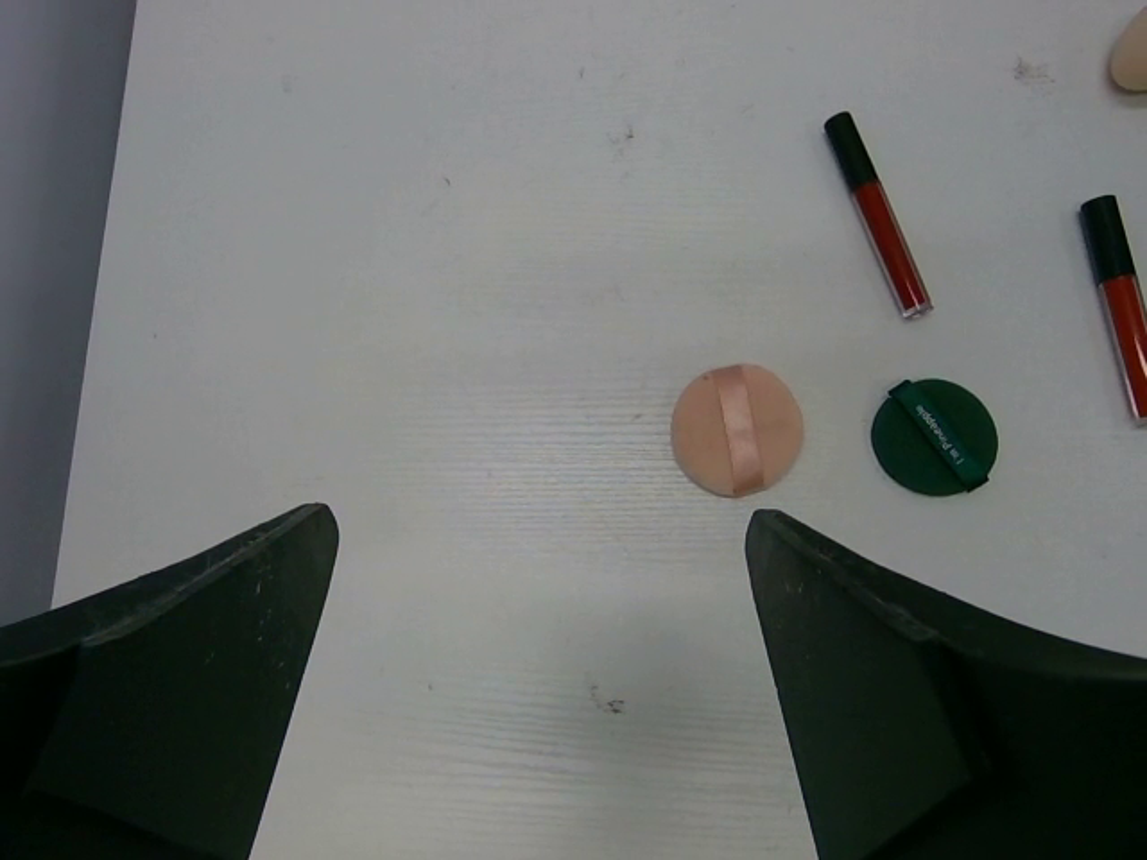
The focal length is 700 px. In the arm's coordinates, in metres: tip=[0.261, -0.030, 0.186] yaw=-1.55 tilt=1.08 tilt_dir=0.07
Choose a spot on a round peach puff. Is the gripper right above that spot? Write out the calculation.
Round peach puff: pixel (739, 432)
Spot straight below the gripper: (594, 554)
Gap right in the image ≈ 0.064 m
Gap up in the image ≈ 0.052 m
Image right, in the arm's axes = (cos(yaw), sin(yaw)) = (cos(-1.55), sin(-1.55)) = (0.021, -1.000)
Image up, in the arm's axes = (-sin(yaw), cos(yaw)) = (1.000, 0.021)
Move = gap right × image right + gap up × image up = 0.064 × (0.021, -1.000) + 0.052 × (1.000, 0.021) = (0.053, -0.063) m
Target = tip + move = (0.261, -0.030) + (0.053, -0.063) = (0.314, -0.093) m
Distance to move = √(0.053² + (-0.063)²) = 0.082 m
Lined up (within 0.02 m)? 0.082 ≥ 0.02, so no
